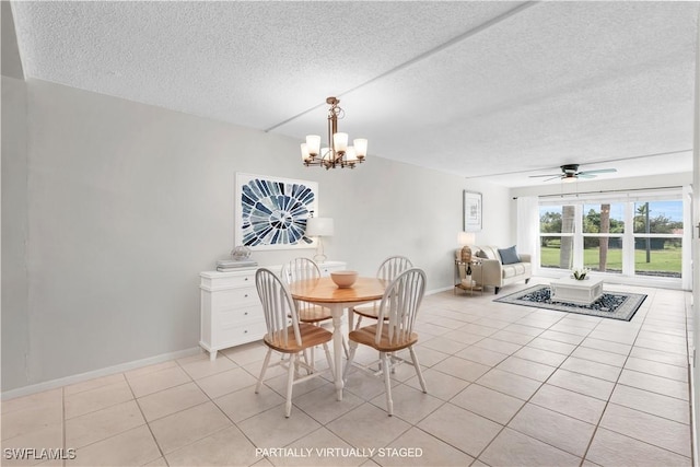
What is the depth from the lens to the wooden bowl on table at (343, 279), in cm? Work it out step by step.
Opposite edges: (330, 276), (357, 276)
Actual size parallel to the image plane: about 22.2 cm
Size in the image = 357 - 330 = 27 px
Focal length: about 320 px
Depth = focal length * actual size / size in the image = 320 * 22.2 / 27 = 263.1 cm
